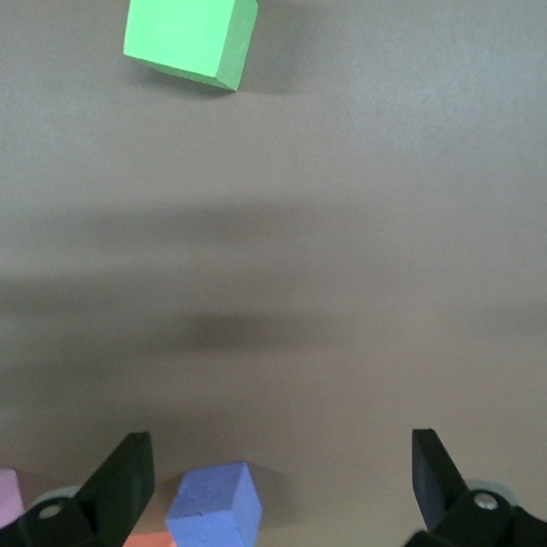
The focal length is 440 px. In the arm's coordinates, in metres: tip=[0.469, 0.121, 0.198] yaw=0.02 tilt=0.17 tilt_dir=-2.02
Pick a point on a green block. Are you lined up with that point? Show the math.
Green block: pixel (187, 39)
Going straight down, the gripper lands at: (316, 282)
Error right in the picture ≈ -0.069 m
Error up in the picture ≈ 0.164 m
Picture right, in the arm's axes = (cos(yaw), sin(yaw)) = (cos(0.02), sin(0.02)) = (1.000, 0.020)
Picture up, in the arm's axes = (-sin(yaw), cos(yaw)) = (-0.020, 1.000)
Move = error right * picture right + error up * picture up = -0.069 * (1.000, 0.020) + 0.164 * (-0.020, 1.000) = (-0.072, 0.163) m
Target = tip + move = (0.469, 0.121) + (-0.072, 0.163) = (0.397, 0.284) m
Length of the move = sqrt((-0.072)^2 + 0.163^2) = 0.178 m
Lined up (within 0.02 m)? 0.178 >= 0.02, so no
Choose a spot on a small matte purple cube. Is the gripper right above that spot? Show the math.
Small matte purple cube: pixel (214, 512)
Going straight down, the gripper lands at: (316, 282)
Error right in the picture ≈ -0.080 m
Error up in the picture ≈ -0.178 m
Picture right, in the arm's axes = (cos(yaw), sin(yaw)) = (cos(0.02), sin(0.02)) = (1.000, 0.020)
Picture up, in the arm's axes = (-sin(yaw), cos(yaw)) = (-0.020, 1.000)
Move = error right * picture right + error up * picture up = -0.080 * (1.000, 0.020) + (-0.178) * (-0.020, 1.000) = (-0.076, -0.180) m
Target = tip + move = (0.469, 0.121) + (-0.076, -0.180) = (0.393, -0.059) m
Length of the move = sqrt((-0.076)^2 + (-0.180)^2) = 0.195 m
Lined up (within 0.02 m)? 0.195 >= 0.02, so no
